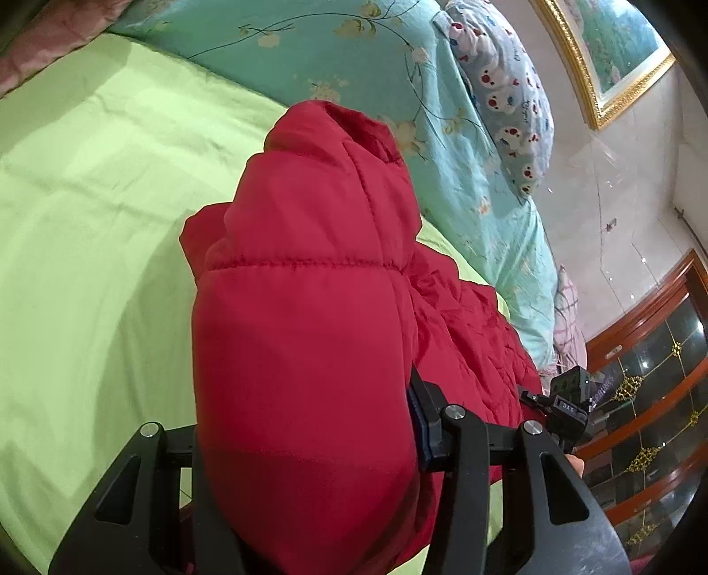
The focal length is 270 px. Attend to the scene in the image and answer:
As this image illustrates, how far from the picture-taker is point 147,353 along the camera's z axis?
143mm

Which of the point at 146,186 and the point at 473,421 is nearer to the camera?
the point at 473,421

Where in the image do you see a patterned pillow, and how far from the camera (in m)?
(509, 97), 0.356 m

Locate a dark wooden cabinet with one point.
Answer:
(651,398)

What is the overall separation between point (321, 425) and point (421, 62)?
1.536ft

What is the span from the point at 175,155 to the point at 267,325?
0.845 feet

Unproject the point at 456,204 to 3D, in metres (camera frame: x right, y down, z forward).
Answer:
(0.251, -0.191, 0.542)

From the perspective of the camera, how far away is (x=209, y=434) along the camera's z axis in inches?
2.40

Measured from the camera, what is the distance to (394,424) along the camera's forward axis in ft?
0.24

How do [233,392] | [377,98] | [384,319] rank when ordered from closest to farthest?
1. [233,392]
2. [384,319]
3. [377,98]

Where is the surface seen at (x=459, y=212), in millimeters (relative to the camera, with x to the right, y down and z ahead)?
(265, -178, 563)

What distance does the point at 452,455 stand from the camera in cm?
6.2

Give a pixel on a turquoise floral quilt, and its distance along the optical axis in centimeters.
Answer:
(354, 58), 29.4 centimeters

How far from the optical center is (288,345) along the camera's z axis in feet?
0.23

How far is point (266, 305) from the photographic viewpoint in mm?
74

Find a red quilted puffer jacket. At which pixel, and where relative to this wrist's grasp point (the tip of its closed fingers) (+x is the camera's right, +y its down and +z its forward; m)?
(310, 319), offset (-0.009, -0.027, -0.056)

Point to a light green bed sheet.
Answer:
(80, 248)

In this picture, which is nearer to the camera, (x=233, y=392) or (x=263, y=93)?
(x=233, y=392)

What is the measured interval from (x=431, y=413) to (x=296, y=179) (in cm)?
9.2

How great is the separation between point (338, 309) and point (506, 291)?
0.92 metres

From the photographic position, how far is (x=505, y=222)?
65.2 centimetres

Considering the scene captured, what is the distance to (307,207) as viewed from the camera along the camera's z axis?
0.287ft
